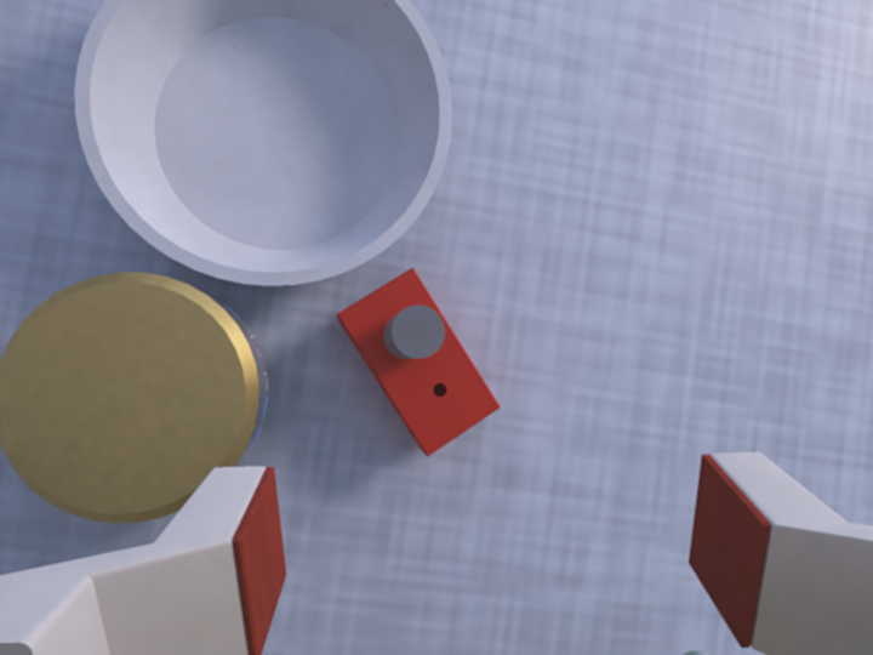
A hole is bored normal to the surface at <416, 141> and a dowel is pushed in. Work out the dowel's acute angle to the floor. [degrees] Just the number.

27

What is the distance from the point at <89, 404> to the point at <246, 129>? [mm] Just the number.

120

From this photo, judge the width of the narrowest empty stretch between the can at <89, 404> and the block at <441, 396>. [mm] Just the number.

32

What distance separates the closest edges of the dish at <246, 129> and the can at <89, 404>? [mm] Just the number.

5

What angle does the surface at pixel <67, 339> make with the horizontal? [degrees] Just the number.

0

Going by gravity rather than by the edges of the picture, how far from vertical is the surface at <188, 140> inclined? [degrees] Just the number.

90

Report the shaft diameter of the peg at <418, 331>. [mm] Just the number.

17

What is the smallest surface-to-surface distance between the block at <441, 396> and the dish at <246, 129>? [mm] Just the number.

12

